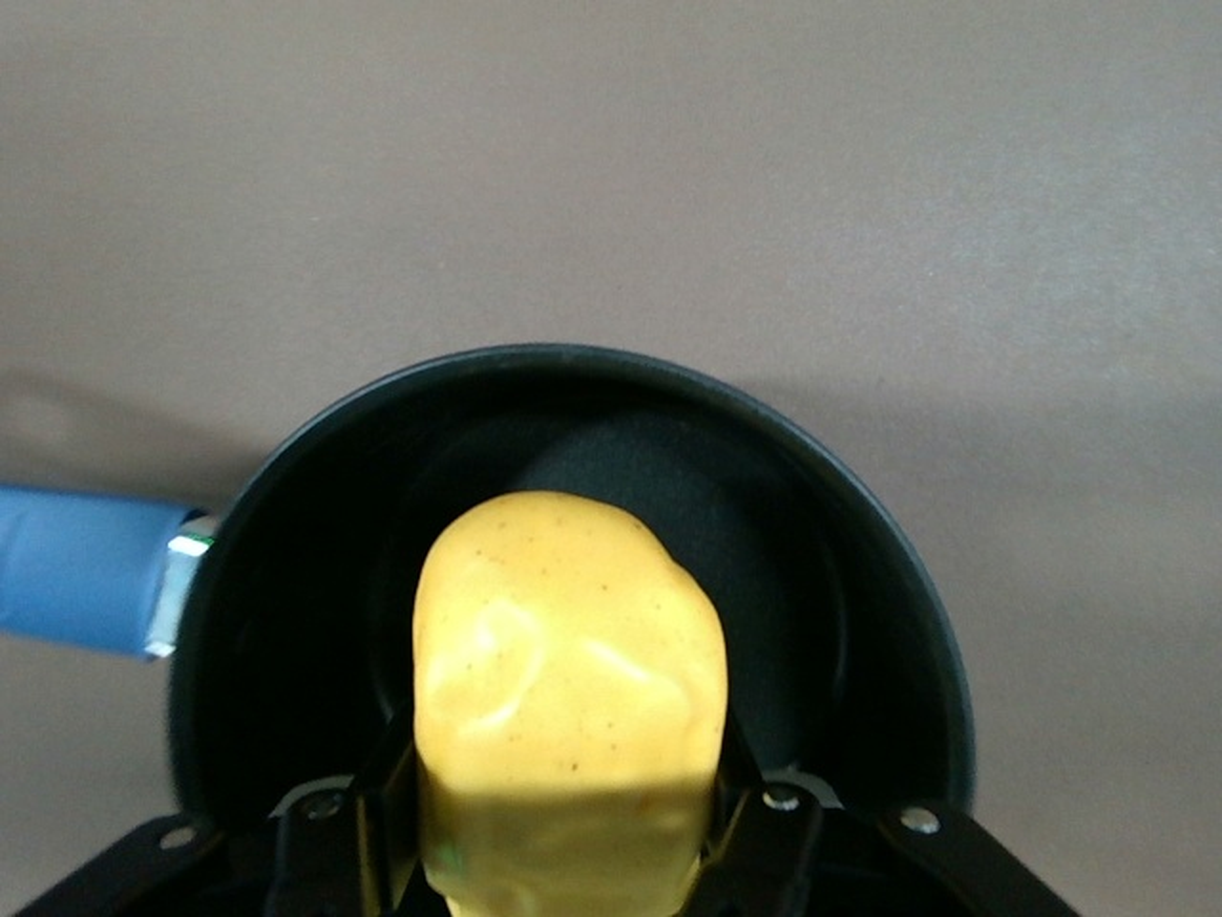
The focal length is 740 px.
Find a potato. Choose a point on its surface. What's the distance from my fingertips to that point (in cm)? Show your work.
Where the fingertips would meet: pixel (567, 730), depth ≈ 16.4 cm
Potato: pixel (569, 696), depth ≈ 11.0 cm
Ahead = object depth − fingertip depth = 11.0 − 16.4 = -5.4 cm
Right of the fingertips ≈ 0.4 cm
Down from the fingertips ≈ -2.5 cm
Total distance = √(ahead² + right² + down²) = √((-5.4)² + 0.4² + (-2.5)²) = 6.0 cm
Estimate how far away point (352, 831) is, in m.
0.106
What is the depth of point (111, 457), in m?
0.243
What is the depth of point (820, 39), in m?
0.206
